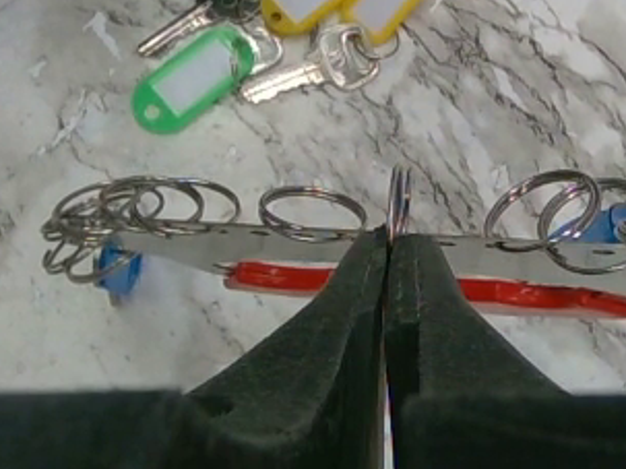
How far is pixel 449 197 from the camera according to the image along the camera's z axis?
0.30 meters

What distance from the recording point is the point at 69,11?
30.3 centimetres

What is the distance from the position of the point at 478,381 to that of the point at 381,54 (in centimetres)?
24.3

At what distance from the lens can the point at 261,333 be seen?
0.963 ft

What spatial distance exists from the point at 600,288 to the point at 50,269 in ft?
0.62

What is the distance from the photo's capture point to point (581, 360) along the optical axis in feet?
0.99

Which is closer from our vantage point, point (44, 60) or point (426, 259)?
point (426, 259)

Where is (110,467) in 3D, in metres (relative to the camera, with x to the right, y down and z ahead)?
(-0.008, 0.009, 0.035)

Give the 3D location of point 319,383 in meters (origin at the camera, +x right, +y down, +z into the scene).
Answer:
(0.001, 0.014, 0.083)

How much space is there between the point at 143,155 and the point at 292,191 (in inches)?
2.12

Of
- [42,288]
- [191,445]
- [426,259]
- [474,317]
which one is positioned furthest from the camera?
[42,288]

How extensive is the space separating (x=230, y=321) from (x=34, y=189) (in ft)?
0.27

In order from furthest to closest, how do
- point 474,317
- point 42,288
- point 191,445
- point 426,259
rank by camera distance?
point 42,288 > point 426,259 > point 474,317 > point 191,445

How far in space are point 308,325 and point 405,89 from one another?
0.726 feet

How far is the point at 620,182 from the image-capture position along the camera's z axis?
0.938ft

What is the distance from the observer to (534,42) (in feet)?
1.03

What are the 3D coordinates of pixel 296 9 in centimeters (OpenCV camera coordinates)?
(-0.6, -8.5, 30.5)

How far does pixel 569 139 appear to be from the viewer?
1.020ft

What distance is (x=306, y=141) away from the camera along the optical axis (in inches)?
11.95

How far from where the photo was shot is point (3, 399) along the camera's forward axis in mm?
38

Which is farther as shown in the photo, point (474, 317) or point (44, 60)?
point (44, 60)

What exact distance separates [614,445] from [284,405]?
0.150ft

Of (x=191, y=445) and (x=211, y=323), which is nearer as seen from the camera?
(x=191, y=445)
